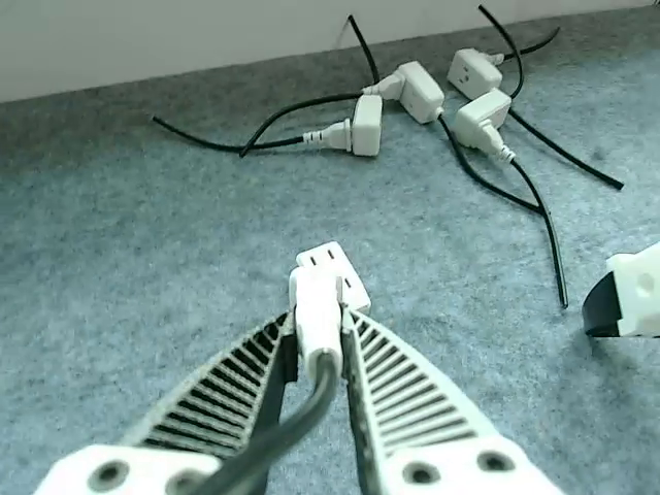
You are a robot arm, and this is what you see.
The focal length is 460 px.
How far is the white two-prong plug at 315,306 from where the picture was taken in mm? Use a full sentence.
From the viewpoint of this photo, the white two-prong plug at 315,306 is 124 mm away.
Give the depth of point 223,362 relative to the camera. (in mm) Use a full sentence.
The estimated depth of point 223,362 from the camera is 104 mm.
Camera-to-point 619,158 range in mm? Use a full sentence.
Looking through the camera, point 619,158 is about 380 mm away.
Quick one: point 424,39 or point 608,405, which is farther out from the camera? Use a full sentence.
When point 608,405 and point 424,39 are compared by camera distance, the farther is point 424,39.
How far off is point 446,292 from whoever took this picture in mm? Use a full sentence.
The camera sees point 446,292 at a depth of 293 mm.
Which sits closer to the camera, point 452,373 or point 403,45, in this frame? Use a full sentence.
The nearer to the camera, of point 452,373 and point 403,45, is point 452,373.
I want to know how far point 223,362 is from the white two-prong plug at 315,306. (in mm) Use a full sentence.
In the real scene, point 223,362 and the white two-prong plug at 315,306 are separated by 30 mm, point to point.
